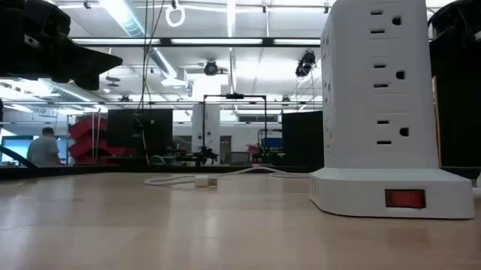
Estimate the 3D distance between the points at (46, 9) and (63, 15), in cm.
3.3
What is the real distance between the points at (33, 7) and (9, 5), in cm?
5.6
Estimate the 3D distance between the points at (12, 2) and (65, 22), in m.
0.072
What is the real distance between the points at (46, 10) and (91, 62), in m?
0.090
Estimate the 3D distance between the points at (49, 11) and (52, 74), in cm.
8.9
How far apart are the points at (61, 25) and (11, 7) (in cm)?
6.9
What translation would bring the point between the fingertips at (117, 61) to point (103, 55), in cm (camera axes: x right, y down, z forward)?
-1.7, -0.6, -1.0
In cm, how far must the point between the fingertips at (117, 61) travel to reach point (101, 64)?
2.3
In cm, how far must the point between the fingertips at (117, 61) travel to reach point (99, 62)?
2.5
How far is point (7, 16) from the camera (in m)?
0.282
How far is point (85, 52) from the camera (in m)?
0.363
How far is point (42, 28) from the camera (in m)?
0.355
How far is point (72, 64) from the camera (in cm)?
36.2
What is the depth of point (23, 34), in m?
0.290
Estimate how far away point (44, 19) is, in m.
0.352
